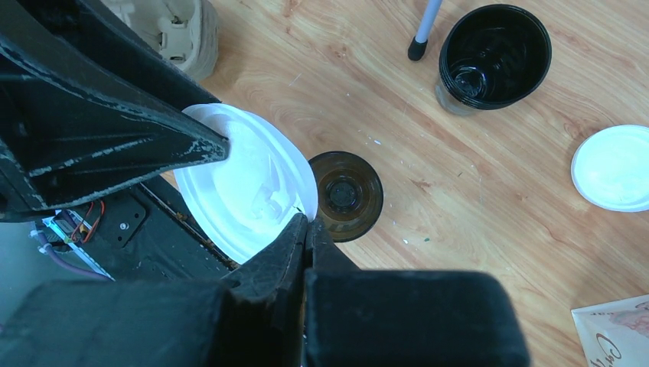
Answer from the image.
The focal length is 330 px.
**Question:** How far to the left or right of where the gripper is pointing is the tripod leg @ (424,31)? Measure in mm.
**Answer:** right 119

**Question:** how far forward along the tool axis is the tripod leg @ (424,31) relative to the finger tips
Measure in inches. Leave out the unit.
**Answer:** 10.9

